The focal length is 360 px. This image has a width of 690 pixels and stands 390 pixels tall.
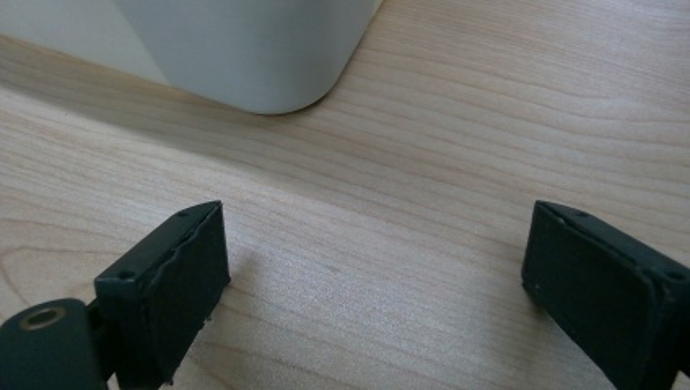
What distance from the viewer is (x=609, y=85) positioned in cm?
13.3

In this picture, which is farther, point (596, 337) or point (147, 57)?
point (147, 57)

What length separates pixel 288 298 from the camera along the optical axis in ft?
0.323

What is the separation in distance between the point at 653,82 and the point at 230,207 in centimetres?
16.2

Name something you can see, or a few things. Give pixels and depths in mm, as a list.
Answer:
- tray (269,56): 101 mm

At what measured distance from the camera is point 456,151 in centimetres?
12.0

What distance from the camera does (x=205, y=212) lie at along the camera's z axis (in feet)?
0.263

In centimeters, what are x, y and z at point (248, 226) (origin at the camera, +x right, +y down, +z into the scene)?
(-3.0, 1.0, 10.9)

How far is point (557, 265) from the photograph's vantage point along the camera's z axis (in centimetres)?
7.5

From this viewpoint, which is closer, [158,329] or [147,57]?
[158,329]

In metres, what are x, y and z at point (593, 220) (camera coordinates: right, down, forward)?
(0.052, 0.005, 0.073)

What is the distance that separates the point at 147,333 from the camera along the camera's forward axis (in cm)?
5.8

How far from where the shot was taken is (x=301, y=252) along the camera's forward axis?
0.105 m

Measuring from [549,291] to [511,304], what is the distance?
2.0cm

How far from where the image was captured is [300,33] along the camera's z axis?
0.099m

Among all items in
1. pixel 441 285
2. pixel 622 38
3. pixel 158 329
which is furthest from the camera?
pixel 622 38

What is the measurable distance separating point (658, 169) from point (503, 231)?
5.9 cm

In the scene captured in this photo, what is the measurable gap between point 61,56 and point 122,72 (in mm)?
32
